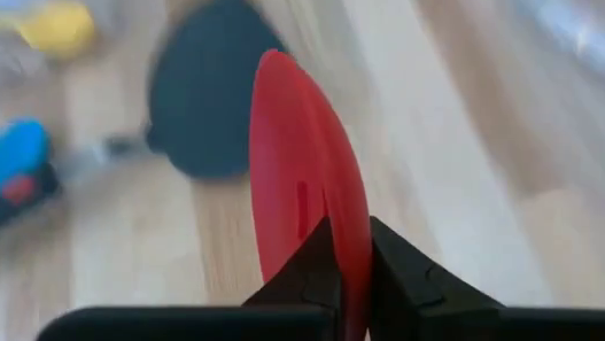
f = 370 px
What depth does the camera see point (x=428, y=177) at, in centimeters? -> Roughly 20.7 cm.
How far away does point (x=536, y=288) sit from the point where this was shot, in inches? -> Around 7.0 in.
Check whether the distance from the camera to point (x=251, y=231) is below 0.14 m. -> No
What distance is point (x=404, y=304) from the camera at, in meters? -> Somewhere near 0.060 m.
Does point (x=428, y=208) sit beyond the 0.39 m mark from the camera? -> No
